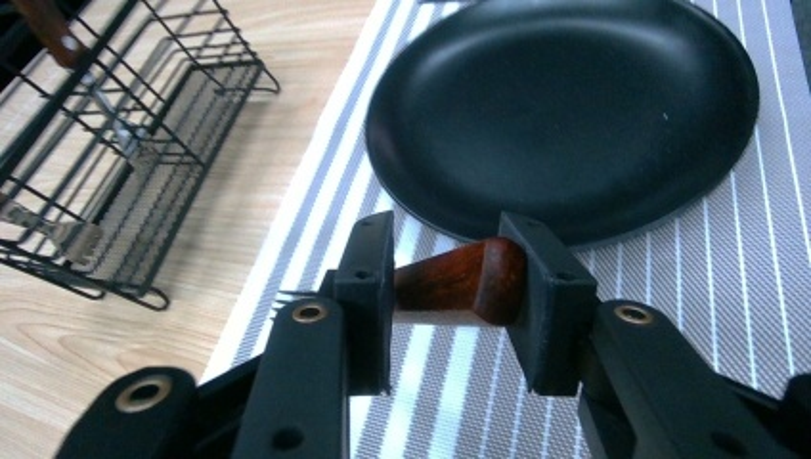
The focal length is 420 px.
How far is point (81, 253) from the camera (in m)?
0.248
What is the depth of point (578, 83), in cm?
26.2
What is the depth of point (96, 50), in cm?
21.2
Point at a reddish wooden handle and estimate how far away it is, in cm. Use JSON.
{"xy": [458, 280], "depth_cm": 9.3}
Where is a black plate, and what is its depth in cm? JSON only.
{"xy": [563, 115], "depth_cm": 25.4}
